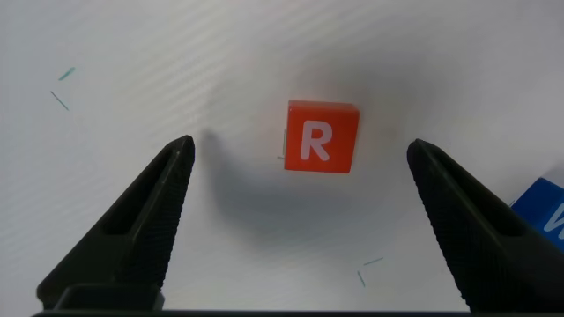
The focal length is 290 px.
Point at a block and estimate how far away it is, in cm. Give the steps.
Location: (322, 128)
Edges: (286, 134), (355, 139)
Apparent size = √((355 − 286)² + (139 − 134)²) = 69 px
Actual size ≈ 2.9 cm
Distance = focal length × actual size / apparent size = 290 × 2.9 / 69 = 12.2 cm
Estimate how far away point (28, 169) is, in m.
0.146
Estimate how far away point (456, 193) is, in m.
0.089
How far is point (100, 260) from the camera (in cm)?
6.7
